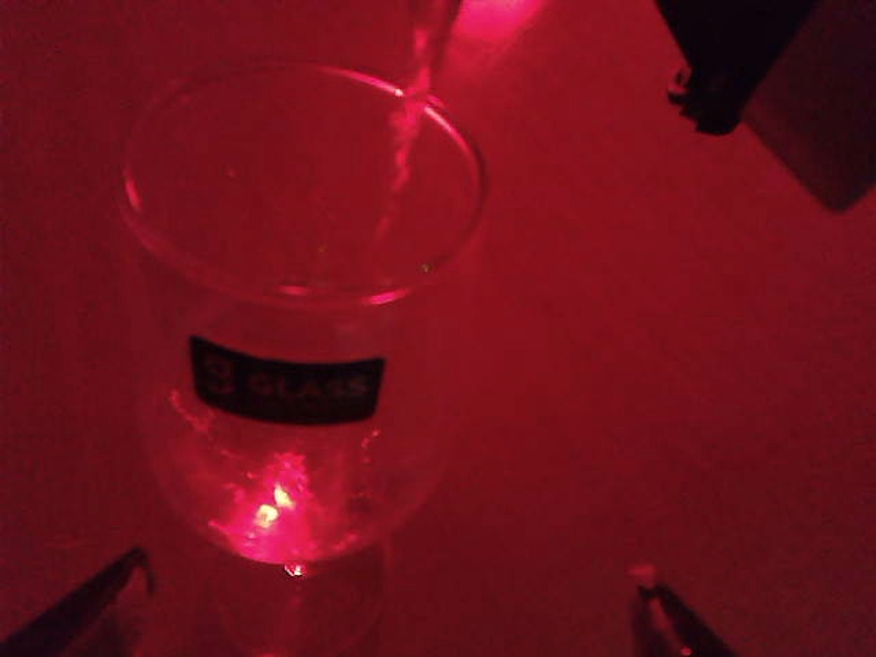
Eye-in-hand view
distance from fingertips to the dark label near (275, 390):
0.033 m
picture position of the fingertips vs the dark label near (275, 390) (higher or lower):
lower
